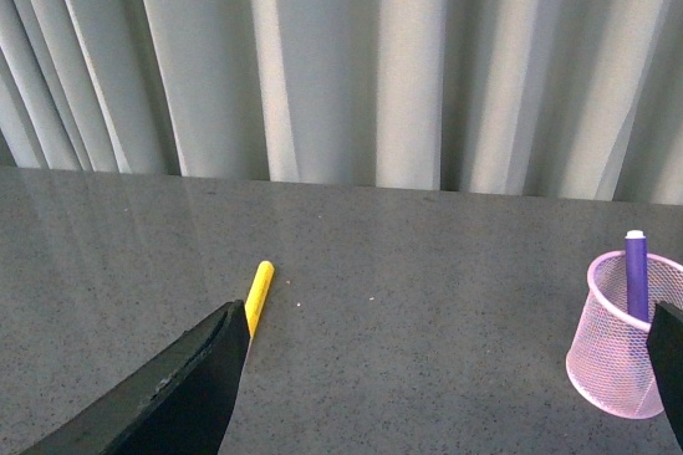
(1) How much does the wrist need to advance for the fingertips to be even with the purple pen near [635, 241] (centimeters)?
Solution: I'd say 23.3 centimeters.
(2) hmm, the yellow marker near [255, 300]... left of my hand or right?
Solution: I'm going with left.
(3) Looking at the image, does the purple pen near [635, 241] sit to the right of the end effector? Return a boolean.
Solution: True
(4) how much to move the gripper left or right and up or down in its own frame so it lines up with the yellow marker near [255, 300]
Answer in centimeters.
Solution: Shift 13.7 centimeters left and 22.0 centimeters down.
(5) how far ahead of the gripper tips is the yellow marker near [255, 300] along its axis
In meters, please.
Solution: Something like 0.275 meters.
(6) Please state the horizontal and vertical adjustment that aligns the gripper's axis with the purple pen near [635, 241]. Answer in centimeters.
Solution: It's 16.9 centimeters right and 13.1 centimeters down.
